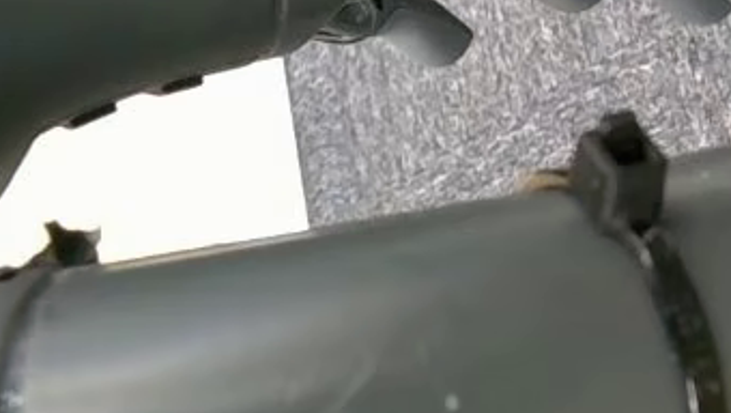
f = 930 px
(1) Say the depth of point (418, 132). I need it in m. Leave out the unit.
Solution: 0.992
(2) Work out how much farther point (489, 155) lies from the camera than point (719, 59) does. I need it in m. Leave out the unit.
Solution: 0.237
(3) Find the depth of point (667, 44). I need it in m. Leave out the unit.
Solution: 0.695
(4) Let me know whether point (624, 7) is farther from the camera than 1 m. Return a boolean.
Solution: False
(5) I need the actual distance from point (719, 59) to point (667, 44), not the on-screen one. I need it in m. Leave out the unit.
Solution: 0.052
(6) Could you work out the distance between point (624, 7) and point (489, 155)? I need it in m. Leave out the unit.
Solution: 0.215
